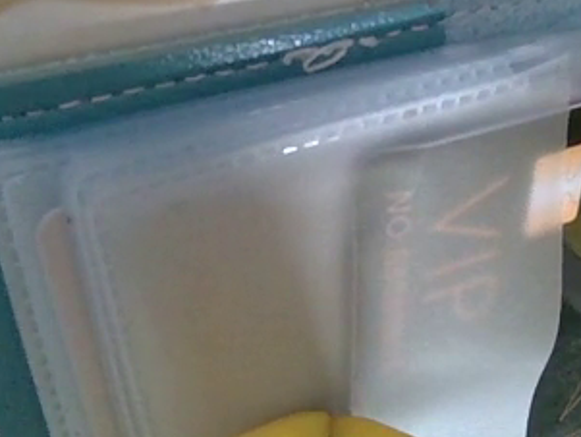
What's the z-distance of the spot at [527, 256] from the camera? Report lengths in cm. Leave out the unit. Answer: 9.2
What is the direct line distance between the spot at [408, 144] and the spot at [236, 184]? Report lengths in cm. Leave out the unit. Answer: 1.9
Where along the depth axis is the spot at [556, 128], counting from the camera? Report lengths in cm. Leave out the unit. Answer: 8.5
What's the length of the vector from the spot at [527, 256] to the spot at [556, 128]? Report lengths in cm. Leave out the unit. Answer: 1.7
